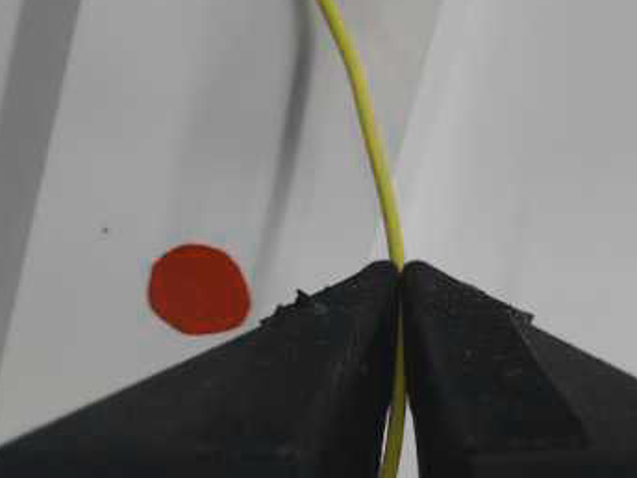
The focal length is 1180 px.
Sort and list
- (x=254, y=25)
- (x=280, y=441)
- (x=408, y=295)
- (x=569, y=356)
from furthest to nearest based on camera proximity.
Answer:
(x=254, y=25)
(x=408, y=295)
(x=569, y=356)
(x=280, y=441)

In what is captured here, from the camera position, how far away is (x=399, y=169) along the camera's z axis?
0.206 metres

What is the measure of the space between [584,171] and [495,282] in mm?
25

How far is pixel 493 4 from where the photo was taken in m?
0.201

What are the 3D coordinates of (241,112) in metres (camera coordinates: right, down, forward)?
(-0.012, -0.020, 0.186)

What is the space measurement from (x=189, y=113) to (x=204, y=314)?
0.107 ft

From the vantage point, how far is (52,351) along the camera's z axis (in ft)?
0.641

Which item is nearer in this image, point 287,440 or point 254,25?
point 287,440

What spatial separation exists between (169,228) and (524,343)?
0.089 metres

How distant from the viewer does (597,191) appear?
0.676ft

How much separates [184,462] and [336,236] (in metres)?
0.117

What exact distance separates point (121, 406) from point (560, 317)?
135mm

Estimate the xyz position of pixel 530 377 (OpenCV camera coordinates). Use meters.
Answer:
(0.018, 0.012, 0.101)

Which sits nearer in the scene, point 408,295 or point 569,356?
point 569,356

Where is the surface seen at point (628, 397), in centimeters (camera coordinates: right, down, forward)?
(2.5, 1.3, 9.2)

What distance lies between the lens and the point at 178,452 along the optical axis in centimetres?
7.6

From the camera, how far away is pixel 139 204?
190 millimetres

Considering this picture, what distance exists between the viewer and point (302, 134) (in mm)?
187

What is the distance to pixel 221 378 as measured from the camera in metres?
0.098

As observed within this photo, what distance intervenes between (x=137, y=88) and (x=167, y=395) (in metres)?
0.101

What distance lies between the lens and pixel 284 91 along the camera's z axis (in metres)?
0.185

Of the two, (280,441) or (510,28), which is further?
(510,28)

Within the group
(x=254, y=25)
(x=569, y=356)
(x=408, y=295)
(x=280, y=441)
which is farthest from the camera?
(x=254, y=25)
